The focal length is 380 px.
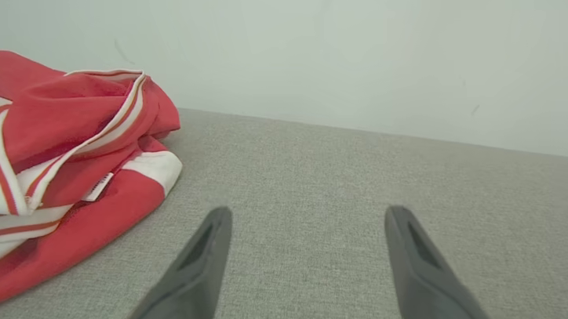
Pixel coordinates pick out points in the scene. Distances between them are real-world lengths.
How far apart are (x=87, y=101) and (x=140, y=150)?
0.182 ft

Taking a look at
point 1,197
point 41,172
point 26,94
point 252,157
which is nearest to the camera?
point 1,197

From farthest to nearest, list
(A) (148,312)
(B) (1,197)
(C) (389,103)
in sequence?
(C) (389,103) → (B) (1,197) → (A) (148,312)

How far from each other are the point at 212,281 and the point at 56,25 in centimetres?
69.1

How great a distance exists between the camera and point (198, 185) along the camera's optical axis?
31.6 cm

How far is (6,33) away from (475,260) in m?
0.758

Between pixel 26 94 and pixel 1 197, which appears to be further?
pixel 26 94

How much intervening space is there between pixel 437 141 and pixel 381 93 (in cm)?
18.7

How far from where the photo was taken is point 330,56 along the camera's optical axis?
0.607m

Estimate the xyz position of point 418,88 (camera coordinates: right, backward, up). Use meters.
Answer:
(0.216, -0.612, 0.114)

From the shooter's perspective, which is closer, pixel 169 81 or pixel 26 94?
pixel 26 94

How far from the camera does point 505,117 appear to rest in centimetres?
61.6

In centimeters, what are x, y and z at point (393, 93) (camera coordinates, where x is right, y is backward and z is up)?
(17.8, -62.1, 10.6)

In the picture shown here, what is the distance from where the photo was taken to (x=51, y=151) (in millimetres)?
238

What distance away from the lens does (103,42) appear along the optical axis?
2.096 feet

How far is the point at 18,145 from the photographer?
223 mm

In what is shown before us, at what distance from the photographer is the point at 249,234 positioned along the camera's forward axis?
0.263 metres

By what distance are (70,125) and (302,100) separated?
1.430ft

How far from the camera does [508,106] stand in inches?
23.89

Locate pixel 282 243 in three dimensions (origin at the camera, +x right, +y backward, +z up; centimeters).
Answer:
(-0.1, -25.7, -5.8)

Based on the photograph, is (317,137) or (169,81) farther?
(169,81)

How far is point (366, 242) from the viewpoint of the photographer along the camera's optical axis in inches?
10.25

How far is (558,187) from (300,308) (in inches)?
12.17
